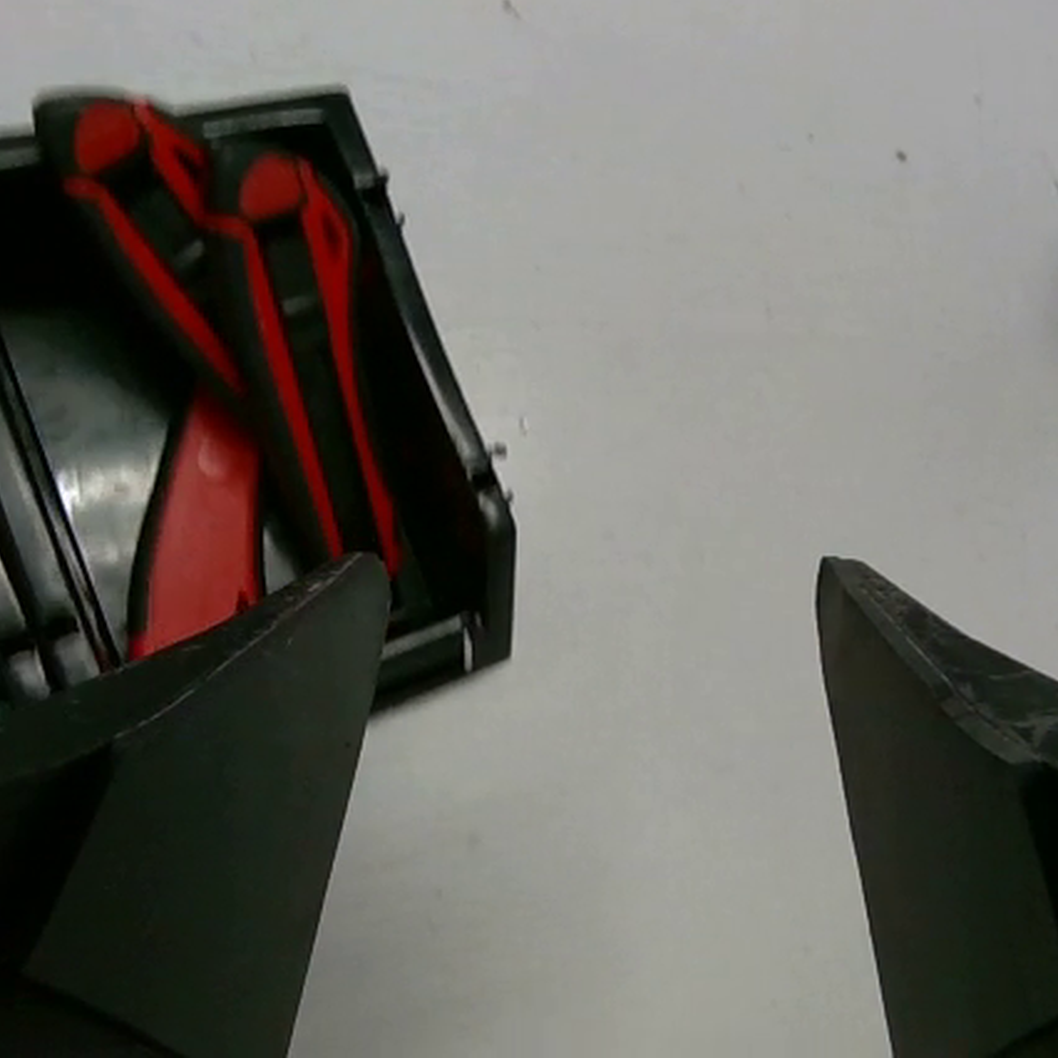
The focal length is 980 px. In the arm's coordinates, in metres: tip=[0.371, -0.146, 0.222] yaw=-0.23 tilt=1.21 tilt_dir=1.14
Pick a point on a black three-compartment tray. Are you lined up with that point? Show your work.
Black three-compartment tray: at (63, 411)
Spot straight below the gripper: (342, 668)
Error right in the image ≈ -0.093 m
Error up in the image ≈ 0.076 m
Image right, in the arm's axes = (cos(yaw), sin(yaw)) = (cos(-0.23), sin(-0.23)) = (0.974, -0.228)
Image up, in the arm's axes = (-sin(yaw), cos(yaw)) = (0.228, 0.974)
Move = error right × image right + error up × image up = -0.093 × (0.974, -0.228) + 0.076 × (0.228, 0.974) = (-0.073, 0.095) m
Goal = tip + move = (0.371, -0.146) + (-0.073, 0.095) = (0.298, -0.051) m
Length of the move = √((-0.073)² + 0.095²) = 0.120 m
Lined up (within 0.02 m)? 0.120 ≥ 0.02, so no
